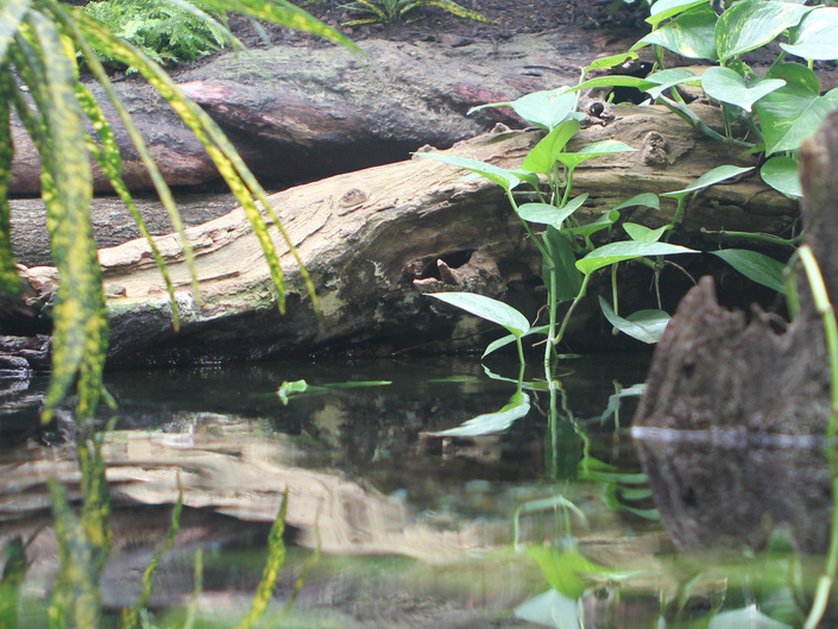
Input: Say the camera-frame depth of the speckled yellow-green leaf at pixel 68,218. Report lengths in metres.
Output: 0.825 m
